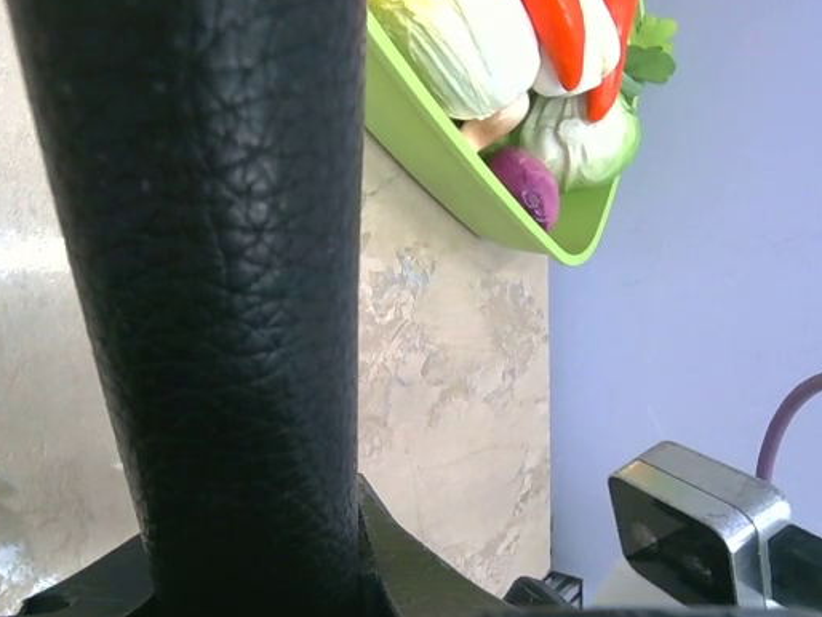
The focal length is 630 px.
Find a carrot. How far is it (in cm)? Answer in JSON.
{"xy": [555, 31], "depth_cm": 37.3}
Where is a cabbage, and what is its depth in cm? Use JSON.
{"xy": [582, 152], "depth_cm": 47.1}
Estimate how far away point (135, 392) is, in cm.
6.3
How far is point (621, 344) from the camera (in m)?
0.64
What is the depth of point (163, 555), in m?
0.07
